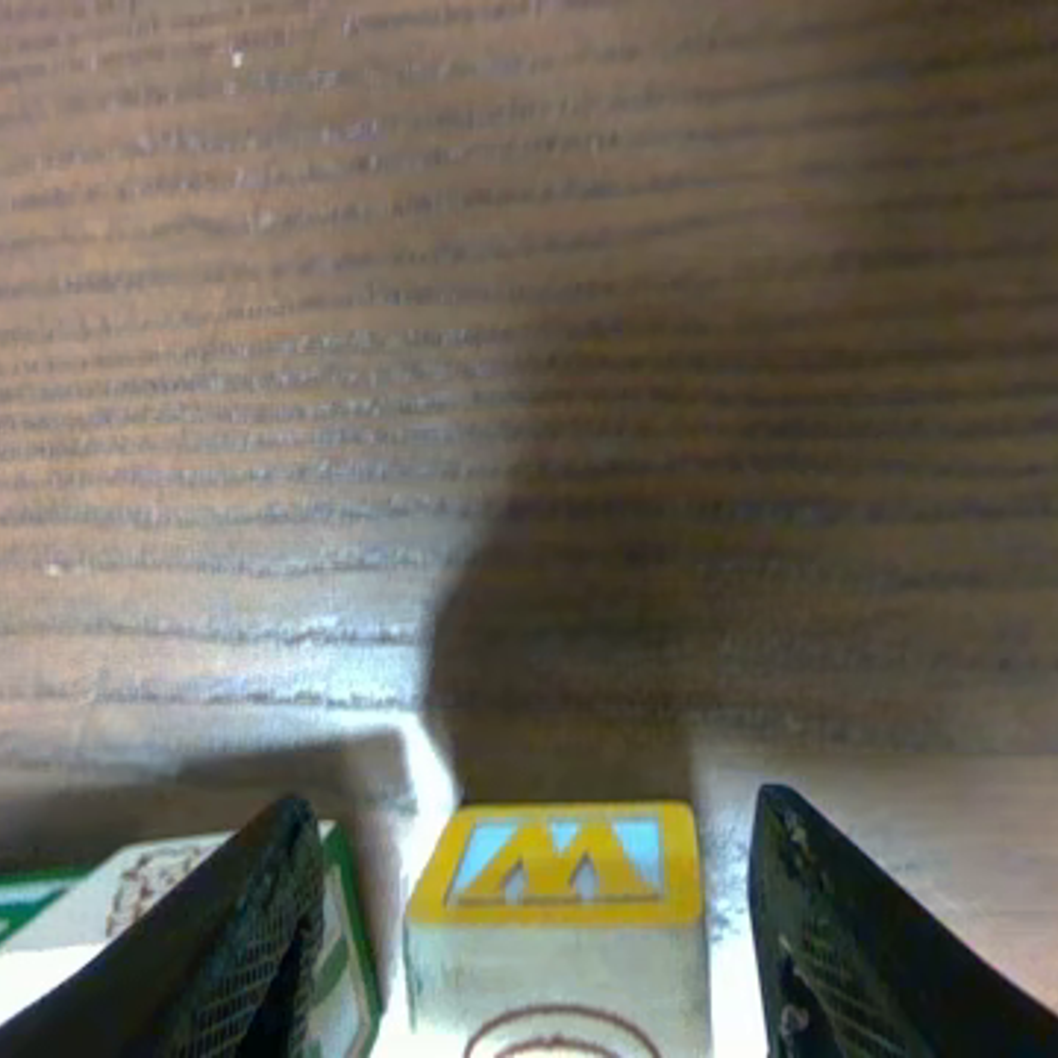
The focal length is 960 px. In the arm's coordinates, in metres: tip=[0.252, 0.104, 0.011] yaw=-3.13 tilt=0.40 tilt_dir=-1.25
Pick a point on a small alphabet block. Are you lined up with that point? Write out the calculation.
Small alphabet block: at (559, 897)
Spot straight below the gripper: (518, 875)
Offset right in the image: about 0.004 m
Offset up in the image: about -0.002 m
Image right, in the arm's axes = (cos(yaw), sin(yaw)) = (cos(-3.13), sin(-3.13)) = (-1.000, -0.012)
Image up, in the arm's axes = (-sin(yaw), cos(yaw)) = (0.012, -1.000)
Move = offset right * image right + offset up * image up = 0.004 * (-1.000, -0.012) + (-0.002) * (0.012, -1.000) = (-0.004, 0.002) m
New position = tip + move = (0.252, 0.104) + (-0.004, 0.002) = (0.248, 0.106) m
Length of the move = sqrt((-0.004)^2 + 0.002^2) = 0.004 m
Lined up (within 0.02 m)? 0.004 < 0.02, so yes
